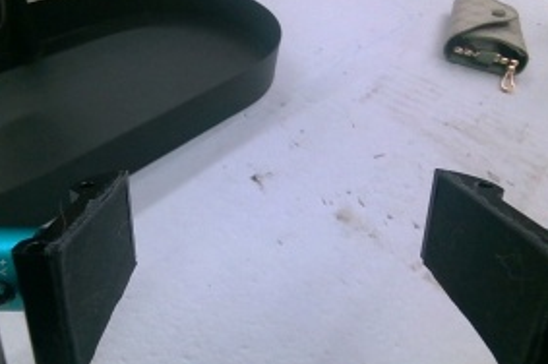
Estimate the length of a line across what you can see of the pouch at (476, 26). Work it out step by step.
True size: about 6.2 cm
Edges: (448, 19), (522, 40)
Size in pixels = sqrt((522 - 448)^2 + (40 - 19)^2) = 77 px
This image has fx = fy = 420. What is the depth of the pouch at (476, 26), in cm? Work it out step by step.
Distance from the camera = focal length * true size / size in pixels = 420 * 6.2 / 77 = 33.8 cm
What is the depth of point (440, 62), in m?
0.354
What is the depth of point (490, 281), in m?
0.082
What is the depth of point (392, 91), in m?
0.313
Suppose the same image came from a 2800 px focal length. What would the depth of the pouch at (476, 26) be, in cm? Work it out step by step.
Distance from the camera = focal length * true size / size in pixels = 2800 * 6.2 / 77 = 225.5 cm
